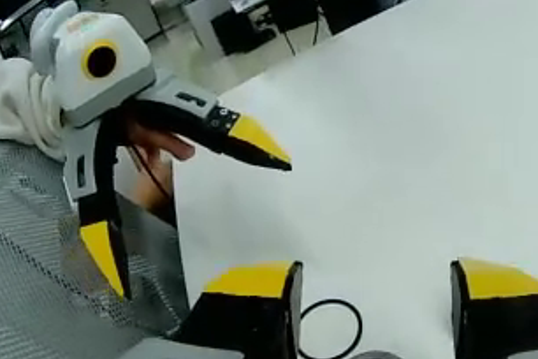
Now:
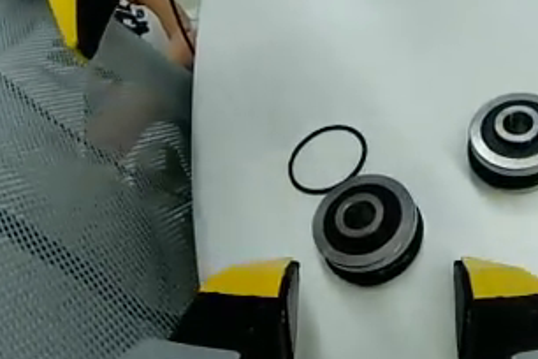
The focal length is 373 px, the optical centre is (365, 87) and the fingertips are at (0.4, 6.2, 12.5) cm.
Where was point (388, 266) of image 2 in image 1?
out of view
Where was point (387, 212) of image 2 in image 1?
out of view
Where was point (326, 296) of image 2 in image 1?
out of view
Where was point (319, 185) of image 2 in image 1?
[324, 355]
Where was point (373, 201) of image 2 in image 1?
out of view
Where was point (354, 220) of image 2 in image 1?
out of view
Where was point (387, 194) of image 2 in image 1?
out of view
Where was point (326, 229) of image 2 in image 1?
out of view
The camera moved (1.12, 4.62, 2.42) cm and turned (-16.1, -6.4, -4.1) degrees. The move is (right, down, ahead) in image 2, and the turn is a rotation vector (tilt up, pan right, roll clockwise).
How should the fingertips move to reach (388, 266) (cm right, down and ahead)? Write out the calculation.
Match in image 1: out of view, so can't triangulate
Depth by eye ≈ 12.3 cm
Right of the camera ≈ 0.8 cm
Down from the camera ≈ 6.4 cm
From the fingertips = (right, down, depth) - fingertips = (0.8, 6.4, 12.3) - (0.4, 6.2, 12.5) = (0.4, 0.2, -0.2) cm
Between the fingers? yes
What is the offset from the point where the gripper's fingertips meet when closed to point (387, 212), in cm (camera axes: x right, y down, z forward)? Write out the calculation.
Match in image 1: out of view, so can't triangulate
Depth by eye ≈ 13.4 cm
Right of the camera ≈ 0.8 cm
Down from the camera ≈ 4.7 cm
From the fingertips = (right, down, depth) - fingertips = (0.8, 4.7, 13.4) - (0.4, 6.2, 12.5) = (0.4, -1.5, 0.9) cm
Between the fingers? maybe
